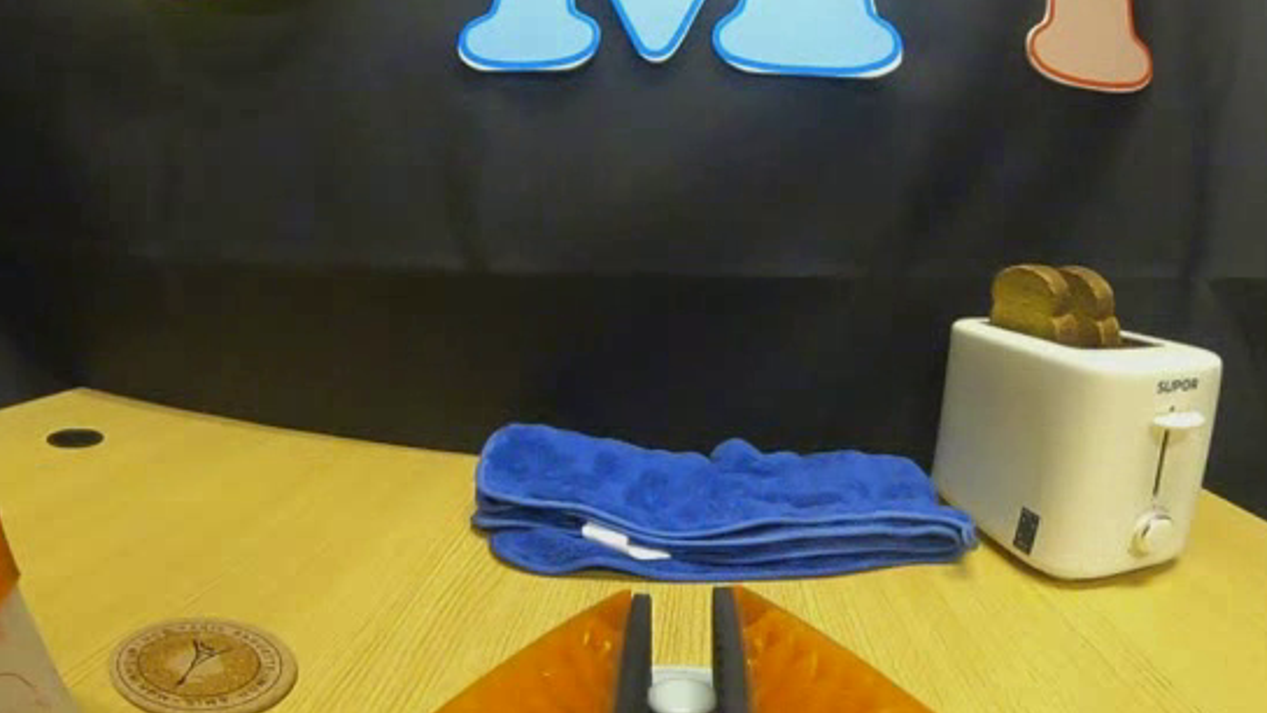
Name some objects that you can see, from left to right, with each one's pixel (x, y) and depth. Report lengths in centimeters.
blue towel: [550, 499]; 46.3 cm
white toaster: [1077, 462]; 38.6 cm

